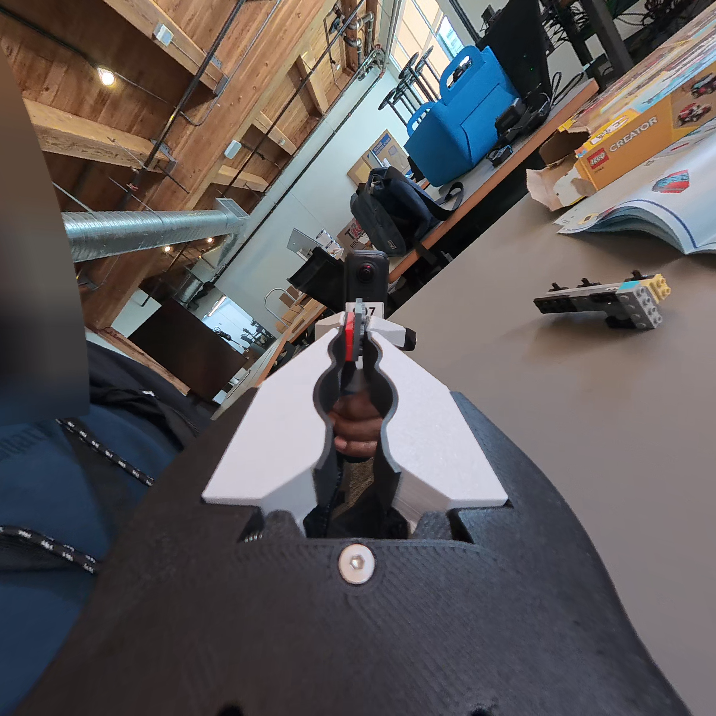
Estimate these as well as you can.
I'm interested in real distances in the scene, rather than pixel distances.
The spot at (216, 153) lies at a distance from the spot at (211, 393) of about 3.6 metres.
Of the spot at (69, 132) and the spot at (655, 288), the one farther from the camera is the spot at (69, 132).
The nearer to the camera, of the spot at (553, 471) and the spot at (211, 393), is the spot at (553, 471).
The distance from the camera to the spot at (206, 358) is 2.2 metres.
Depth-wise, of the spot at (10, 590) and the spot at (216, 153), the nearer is the spot at (10, 590).
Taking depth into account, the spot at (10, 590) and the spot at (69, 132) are 3.9 metres apart.
